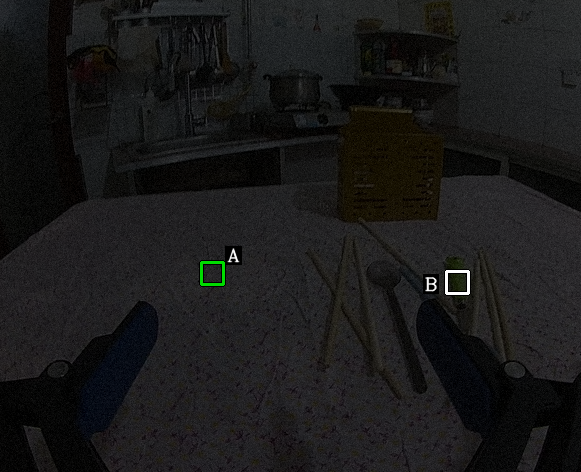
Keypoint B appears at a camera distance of 28.7 cm.
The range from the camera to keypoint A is 33.2 cm.
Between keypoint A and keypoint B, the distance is 25.8 cm.
